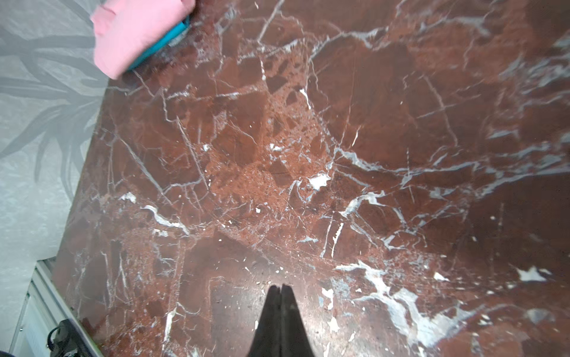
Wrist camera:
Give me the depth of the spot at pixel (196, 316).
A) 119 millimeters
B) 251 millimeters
B

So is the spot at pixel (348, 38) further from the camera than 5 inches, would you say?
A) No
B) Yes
B

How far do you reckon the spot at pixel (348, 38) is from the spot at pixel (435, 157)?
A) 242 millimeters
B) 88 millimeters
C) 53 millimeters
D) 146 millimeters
D

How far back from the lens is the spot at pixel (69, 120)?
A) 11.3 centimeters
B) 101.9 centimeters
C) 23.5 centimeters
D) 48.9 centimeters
D

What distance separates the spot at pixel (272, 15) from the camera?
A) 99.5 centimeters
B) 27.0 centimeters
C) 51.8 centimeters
B

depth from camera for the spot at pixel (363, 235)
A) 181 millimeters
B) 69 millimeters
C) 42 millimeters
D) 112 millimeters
A

